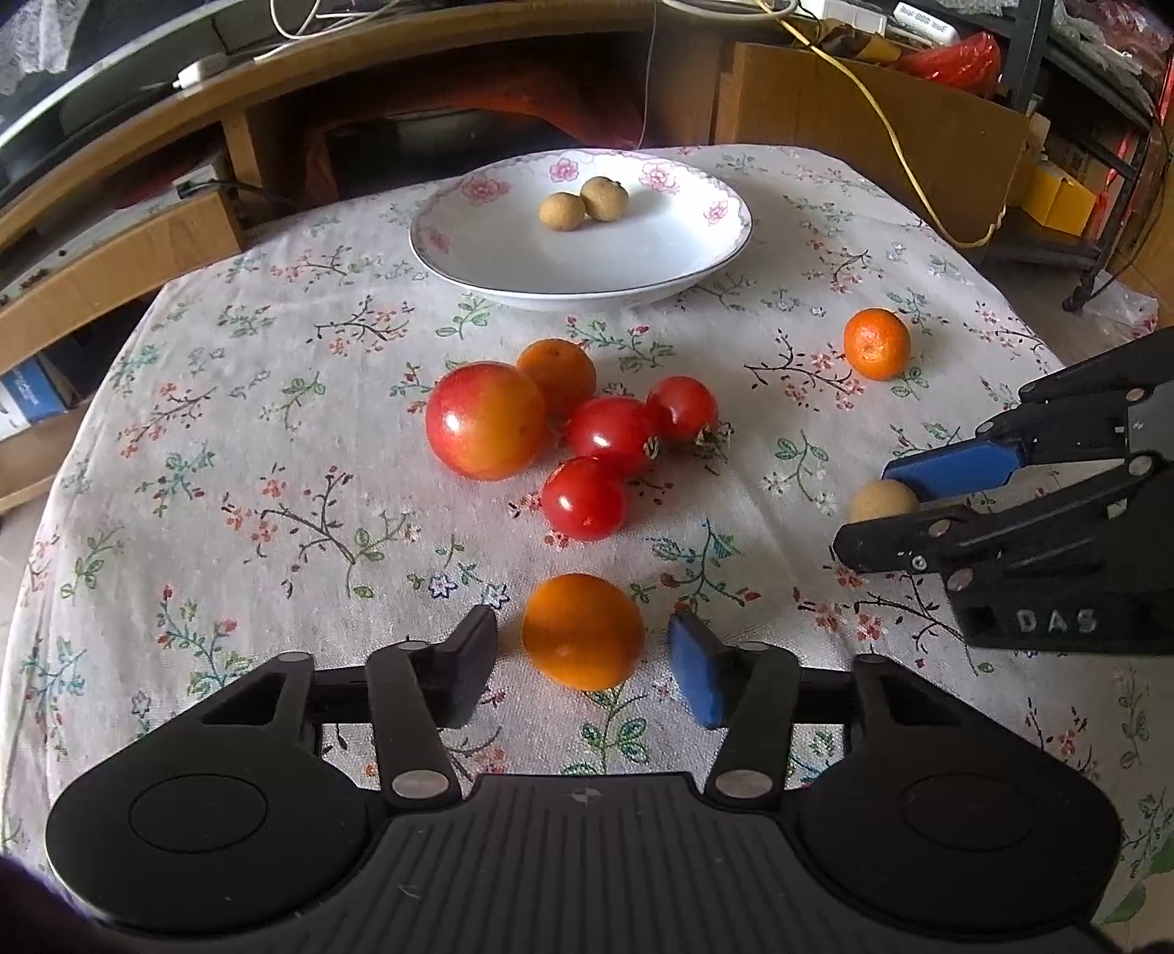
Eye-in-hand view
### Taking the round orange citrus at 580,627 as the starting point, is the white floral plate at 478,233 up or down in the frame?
up

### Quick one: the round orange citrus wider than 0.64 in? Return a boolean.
true

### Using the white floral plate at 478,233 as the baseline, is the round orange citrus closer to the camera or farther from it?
closer

